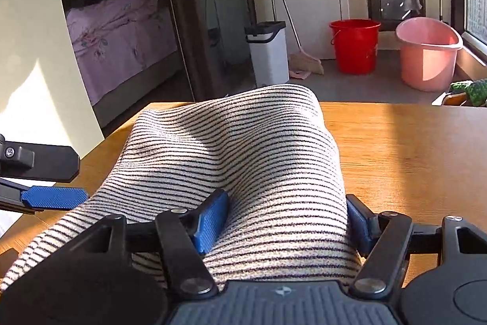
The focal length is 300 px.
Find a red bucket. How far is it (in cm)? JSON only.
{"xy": [355, 37], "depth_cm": 178.2}
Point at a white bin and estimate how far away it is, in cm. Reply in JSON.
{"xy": [265, 37], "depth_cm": 165.9}
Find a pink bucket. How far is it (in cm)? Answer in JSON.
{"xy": [425, 71], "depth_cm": 152.2}
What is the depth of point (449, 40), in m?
1.602
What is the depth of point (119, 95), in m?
1.591
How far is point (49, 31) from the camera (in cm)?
50.4
